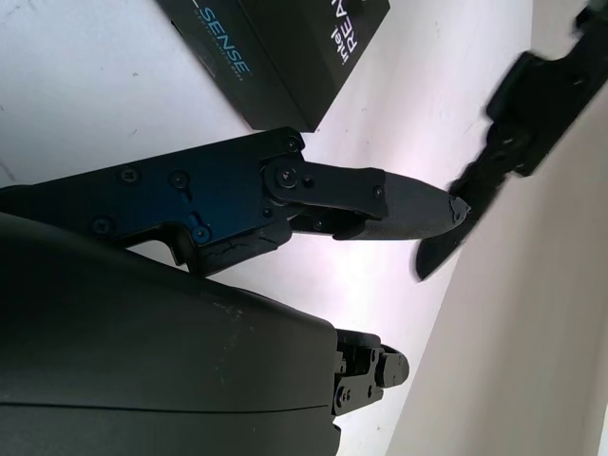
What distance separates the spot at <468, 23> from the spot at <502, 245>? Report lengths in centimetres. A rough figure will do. ~41 centimeters.
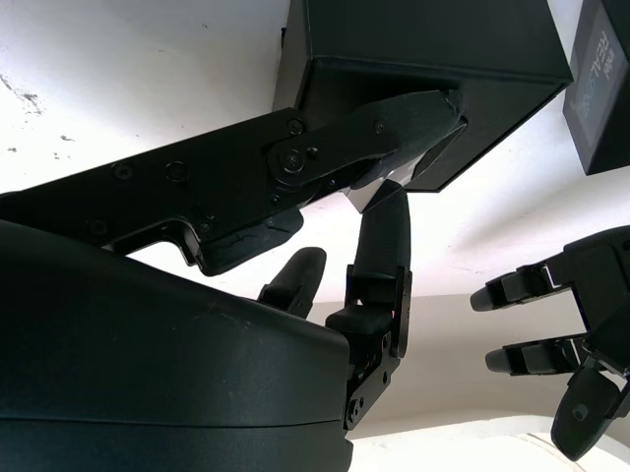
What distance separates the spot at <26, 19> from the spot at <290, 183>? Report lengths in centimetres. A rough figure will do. ~12 centimeters.
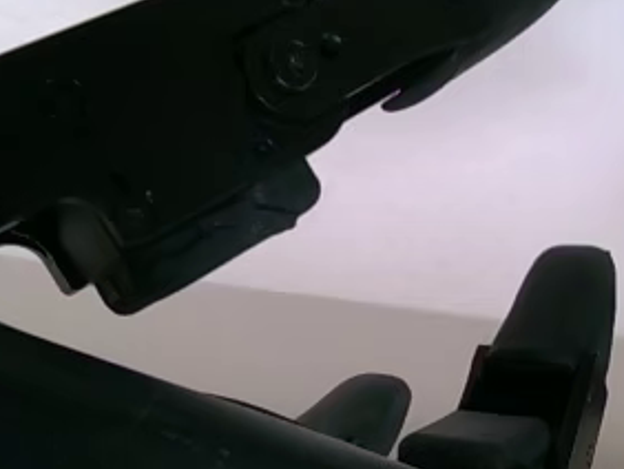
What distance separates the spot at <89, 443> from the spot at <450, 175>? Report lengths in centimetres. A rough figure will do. ~40 centimeters.
